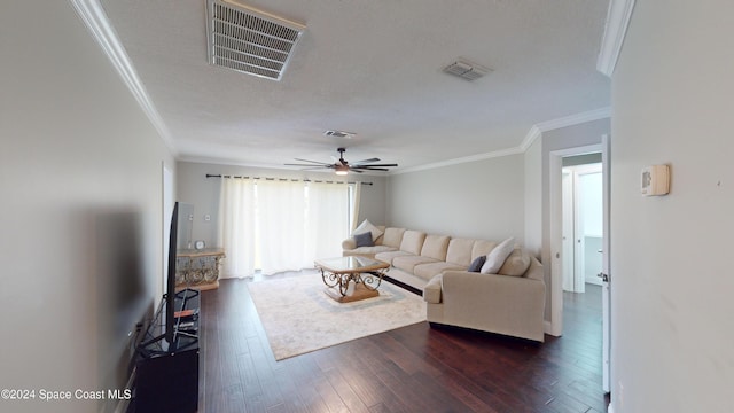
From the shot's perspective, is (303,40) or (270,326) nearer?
(303,40)

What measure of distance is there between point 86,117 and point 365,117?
209 cm

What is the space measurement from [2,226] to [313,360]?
2.43 m

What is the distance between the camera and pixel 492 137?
3.69 metres

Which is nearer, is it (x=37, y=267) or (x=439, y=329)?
(x=37, y=267)

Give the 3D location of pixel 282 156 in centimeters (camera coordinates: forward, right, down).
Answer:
(508, -155, -92)

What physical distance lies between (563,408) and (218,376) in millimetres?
2816

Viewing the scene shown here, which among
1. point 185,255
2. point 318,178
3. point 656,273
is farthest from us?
point 318,178

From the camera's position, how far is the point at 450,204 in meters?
5.68

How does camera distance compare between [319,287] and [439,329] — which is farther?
[319,287]

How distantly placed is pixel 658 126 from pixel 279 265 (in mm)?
6128

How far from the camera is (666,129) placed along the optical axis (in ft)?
3.05

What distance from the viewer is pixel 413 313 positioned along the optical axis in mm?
3846

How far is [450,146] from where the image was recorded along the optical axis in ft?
14.1

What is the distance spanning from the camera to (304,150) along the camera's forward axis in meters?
4.55

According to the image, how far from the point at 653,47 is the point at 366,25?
121 centimetres

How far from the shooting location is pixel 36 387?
1.02 metres

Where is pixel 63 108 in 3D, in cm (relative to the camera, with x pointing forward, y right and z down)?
(118, -129, -42)

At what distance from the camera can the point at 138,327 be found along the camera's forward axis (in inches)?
92.2

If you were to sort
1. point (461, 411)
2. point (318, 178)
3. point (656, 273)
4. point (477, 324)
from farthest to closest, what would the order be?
1. point (318, 178)
2. point (477, 324)
3. point (461, 411)
4. point (656, 273)

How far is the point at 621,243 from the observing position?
159 centimetres

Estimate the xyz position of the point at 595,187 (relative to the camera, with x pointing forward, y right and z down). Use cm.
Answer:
(514, 426, -35)

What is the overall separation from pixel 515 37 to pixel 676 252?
1.29 metres
